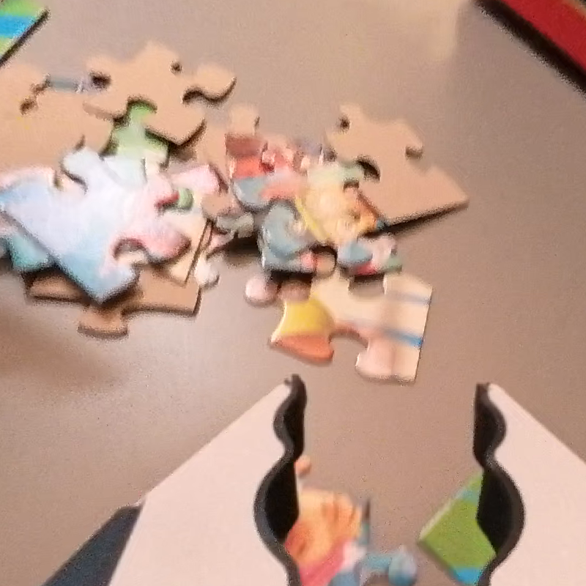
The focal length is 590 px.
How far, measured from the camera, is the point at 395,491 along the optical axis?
19.3 centimetres

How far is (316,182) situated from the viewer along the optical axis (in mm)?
277

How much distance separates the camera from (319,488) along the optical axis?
0.637 feet

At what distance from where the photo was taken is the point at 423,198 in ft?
0.91

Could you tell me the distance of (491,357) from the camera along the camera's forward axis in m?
0.23

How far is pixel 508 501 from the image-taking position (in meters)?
0.09

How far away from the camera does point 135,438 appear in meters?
0.21
